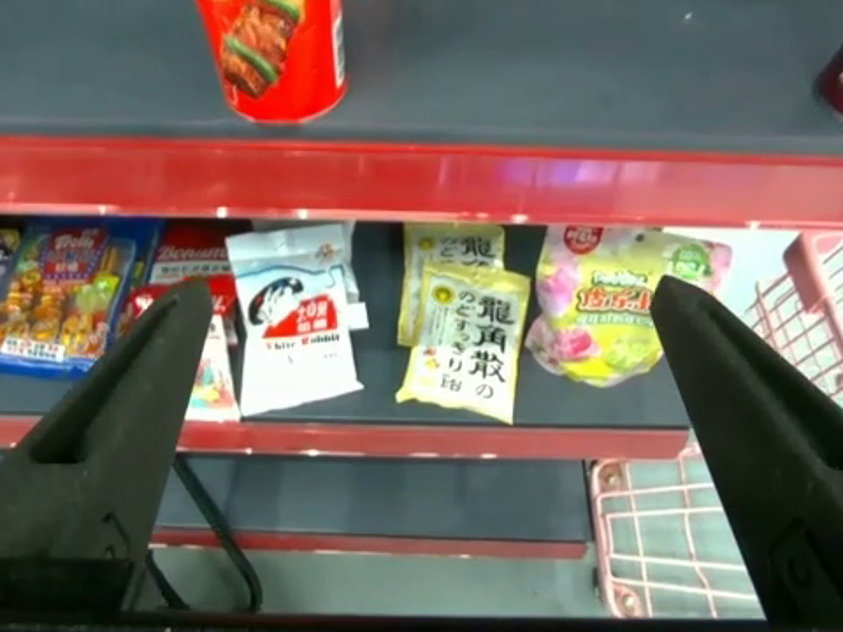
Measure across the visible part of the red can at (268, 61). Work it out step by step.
Real size ≈ 6.0 cm
Edge pixels: (215, 61), (343, 61)
Size in pixels = 343 - 215 = 128 px
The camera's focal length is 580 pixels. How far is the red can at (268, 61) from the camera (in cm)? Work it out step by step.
Distance = focal length × real size / size in pixels = 580 × 6.0 / 128 = 27.2 cm
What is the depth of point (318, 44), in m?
0.261
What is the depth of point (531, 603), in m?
1.058
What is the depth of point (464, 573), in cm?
108.2
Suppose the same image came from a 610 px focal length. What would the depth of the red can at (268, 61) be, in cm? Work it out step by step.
Distance = focal length × real size / size in pixels = 610 × 6.0 / 128 = 28.6 cm
